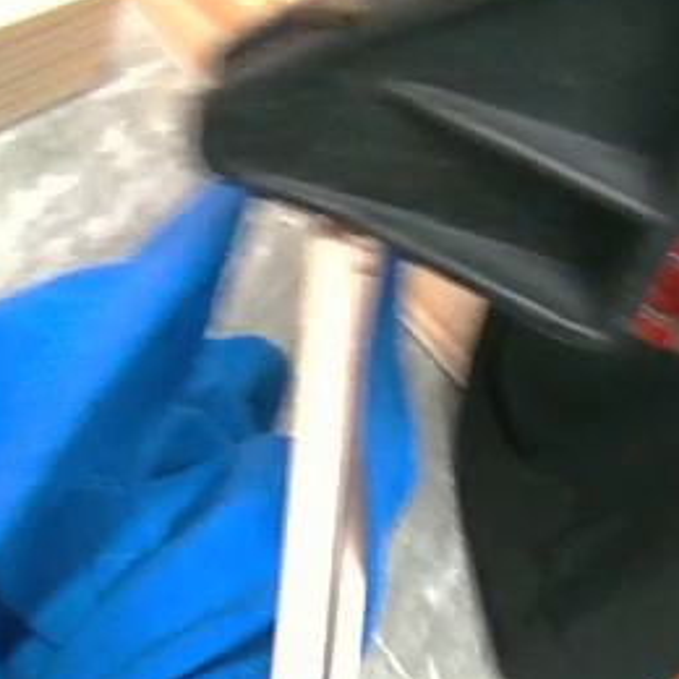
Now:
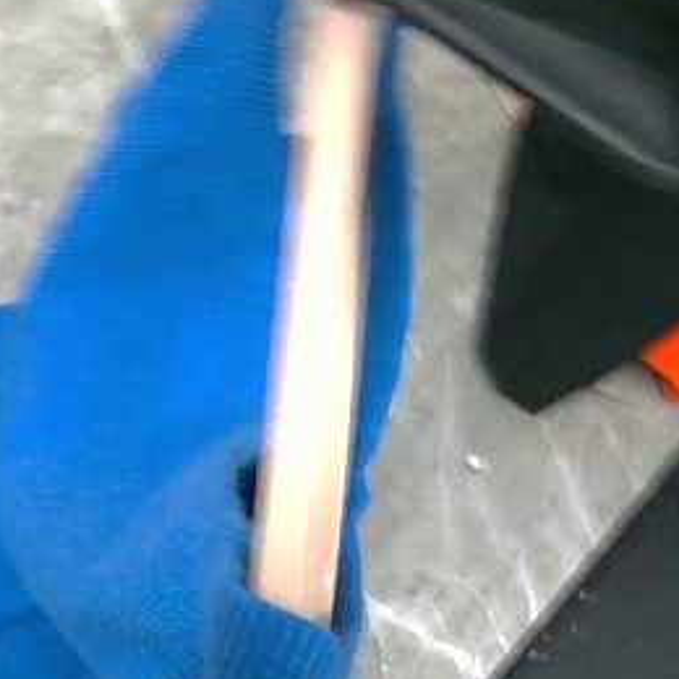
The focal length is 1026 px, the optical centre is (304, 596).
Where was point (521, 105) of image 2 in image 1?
[457, 352]
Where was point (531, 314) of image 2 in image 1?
[531, 605]
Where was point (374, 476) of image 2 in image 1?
out of view
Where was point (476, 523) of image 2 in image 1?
out of view
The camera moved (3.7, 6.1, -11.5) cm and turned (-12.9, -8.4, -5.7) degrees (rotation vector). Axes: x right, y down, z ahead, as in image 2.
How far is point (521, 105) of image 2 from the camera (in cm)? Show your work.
Match in image 1: (457, 352)
Lens distortion: small
Without the rotation = (457, 352) rotated by (12.9, 8.4, 5.7) degrees = (675, 102)
Parallax in x = 675 - 521 = 154 px
Pixels from centre = 675 - 304 = 371 px
Depth = (focal length * move right - pixels from centre * move ahead) / parallax = (1026 * 3.7 - 371 * (-11.5)) / 154 = (3796.2 - (-4266.5)) / 154 = 8062.7 / 154 = 52.4 cm
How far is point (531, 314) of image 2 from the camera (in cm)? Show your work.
Match in image 1: (531, 605)
Lens distortion: small
Without the rotation = (531, 605) rotated by (12.9, 8.4, 5.7) degrees = (712, 398)
Parallax in x = 712 - 531 = 181 px
Pixels from centre = 712 - 304 = 408 px
Depth = (focal length * move right - pixels from centre * move ahead) / parallax = (1026 * 3.7 - 408 * (-11.5)) / 181 = (3796.2 - (-4692)) / 181 = 8488.2 / 181 = 46.9 cm
